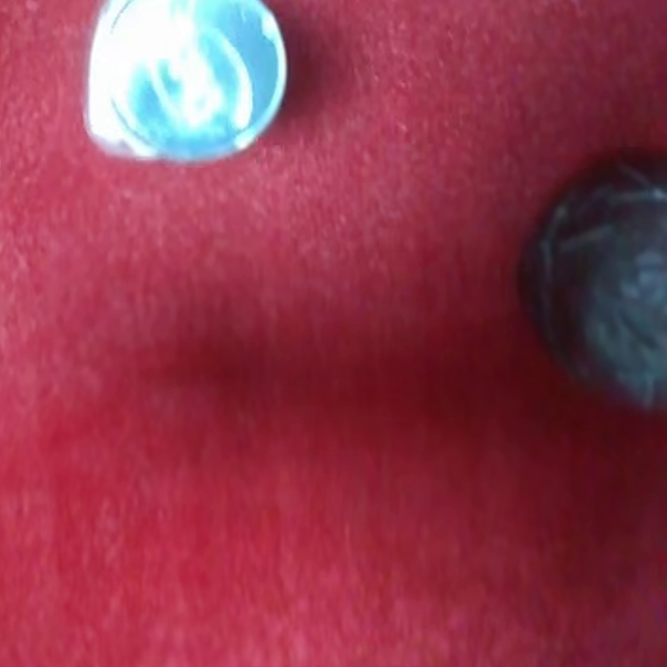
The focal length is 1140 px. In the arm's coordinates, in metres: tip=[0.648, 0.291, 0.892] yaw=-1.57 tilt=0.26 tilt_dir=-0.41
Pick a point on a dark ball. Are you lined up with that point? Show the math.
Dark ball: pixel (649, 283)
Where the gripper would land: (119, 247)
Gap right in the picture ≈ 0.109 m
Gap up in the picture ≈ -0.002 m
Picture right, in the arm's axes = (cos(yaw), sin(yaw)) = (cos(-1.57), sin(-1.57)) = (0.001, -1.000)
Picture up, in the arm's axes = (-sin(yaw), cos(yaw)) = (1.000, 0.001)
Move = gap right * picture right + gap up * picture up = 0.109 * (0.001, -1.000) + (-0.002) * (1.000, 0.001) = (-0.002, -0.109) m
New position = tip + move = (0.648, 0.291) + (-0.002, -0.109) = (0.646, 0.182) m
Distance to move = sqrt((-0.002)^2 + (-0.109)^2) = 0.109 m
Lined up (within 0.02 m)? 0.109 >= 0.02, so no
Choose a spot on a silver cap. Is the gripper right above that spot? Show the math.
Silver cap: pixel (189, 78)
Where the gripper would land: (119, 247)
Gap right in the picture ≈ 0.008 m
Gap up in the picture ≈ 0.044 m
Picture right, in the arm's axes = (cos(yaw), sin(yaw)) = (cos(-1.57), sin(-1.57)) = (0.001, -1.000)
Picture up, in the arm's axes = (-sin(yaw), cos(yaw)) = (1.000, 0.001)
Move = gap right * picture right + gap up * picture up = 0.008 * (0.001, -1.000) + 0.044 * (1.000, 0.001) = (0.044, -0.008) m
New position = tip + move = (0.648, 0.291) + (0.044, -0.008) = (0.692, 0.283) m
Distance to move = sqrt(0.044^2 + (-0.008)^2) = 0.045 m
Lined up (within 0.02 m)? 0.045 >= 0.02, so no
